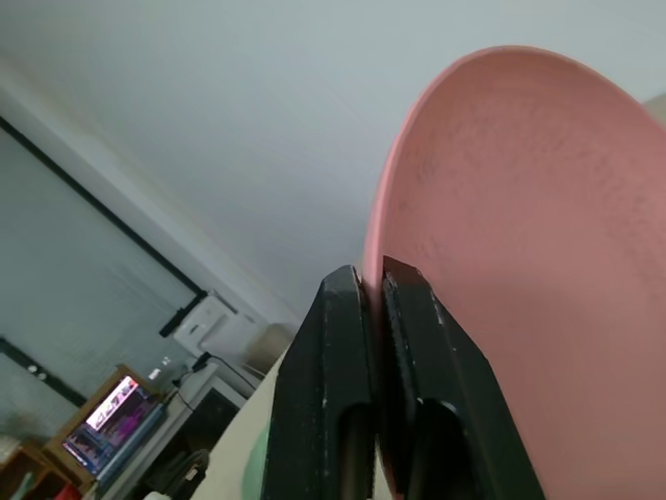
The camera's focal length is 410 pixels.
How far into the scene is the spot at 418,338, counting from the camera? -> 6.6 cm.
What distance separates the spot at 382,185 from the camera? -> 9.2 cm.
So which is further, the spot at 388,192 or the spot at 635,297? -> The spot at 635,297.
If I'm looking through this camera, how far away is the spot at 507,163? -> 15.3 cm.
Roughly how far is the spot at 635,297 from the spot at 382,185 in the actual scene? -> 14.0 cm.
